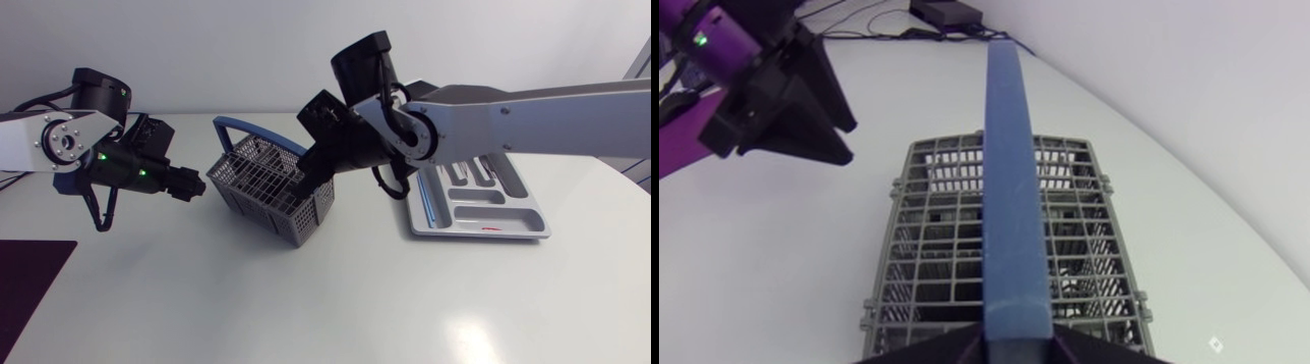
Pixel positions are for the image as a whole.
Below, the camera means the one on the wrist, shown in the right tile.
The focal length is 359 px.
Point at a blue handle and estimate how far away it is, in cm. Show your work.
Location: (1012, 207)
Endpoints: (984, 249), (1045, 247)
Apparent span = √((1045 - 984)² + (249 - 247)²) = 61 px
Real span ≈ 1.7 cm
Depth = focal length · real span / apparent span = 359 · 1.7 / 61 = 10.0 cm
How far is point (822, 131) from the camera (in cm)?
19.2
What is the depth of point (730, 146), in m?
0.124
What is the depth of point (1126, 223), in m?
0.446
